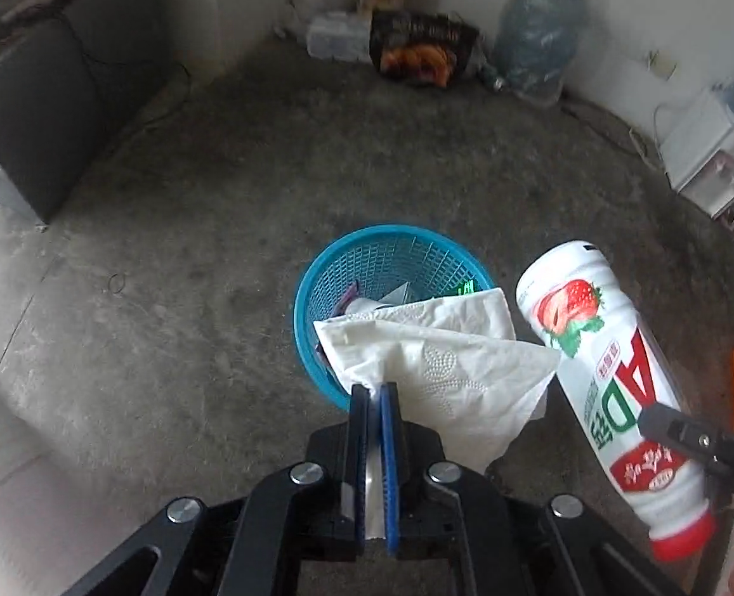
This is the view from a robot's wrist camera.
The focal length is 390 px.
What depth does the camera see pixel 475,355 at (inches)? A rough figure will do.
Maybe 5 inches.
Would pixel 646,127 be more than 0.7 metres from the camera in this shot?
yes
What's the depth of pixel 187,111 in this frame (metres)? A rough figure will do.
That's 0.80 metres.
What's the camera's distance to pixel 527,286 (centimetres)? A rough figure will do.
Around 23 centimetres.
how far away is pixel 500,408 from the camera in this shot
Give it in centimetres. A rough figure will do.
It's roughly 13 centimetres from the lens.
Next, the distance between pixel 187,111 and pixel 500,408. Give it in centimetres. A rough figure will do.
About 97 centimetres apart.
